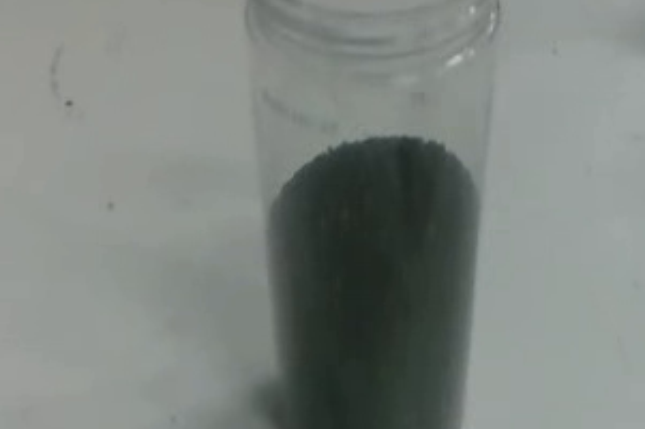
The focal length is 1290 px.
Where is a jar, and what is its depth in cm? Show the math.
Position in the image: (373, 5)
Opposite edges: (262, 179), (481, 179)
Size in the image = 481 − 262 = 219 px
Actual size ≈ 5.9 cm
Depth = focal length × actual size / size in the image = 1290 × 5.9 / 219 = 34.8 cm
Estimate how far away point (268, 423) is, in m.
0.44
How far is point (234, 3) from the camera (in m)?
0.61
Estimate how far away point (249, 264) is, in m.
0.49
